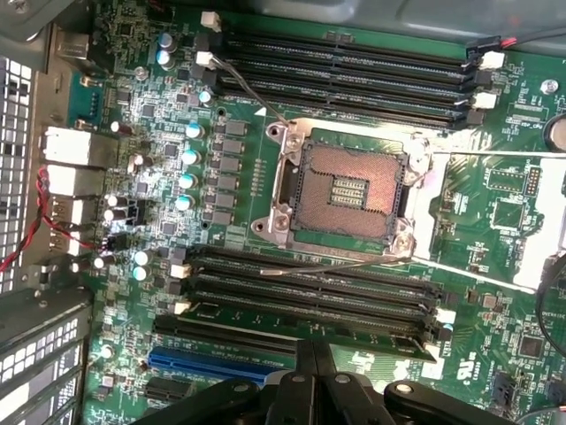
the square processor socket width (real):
5.8 cm
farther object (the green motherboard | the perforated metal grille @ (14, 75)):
The green motherboard
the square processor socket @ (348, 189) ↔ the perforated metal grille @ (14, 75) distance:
17.4 cm
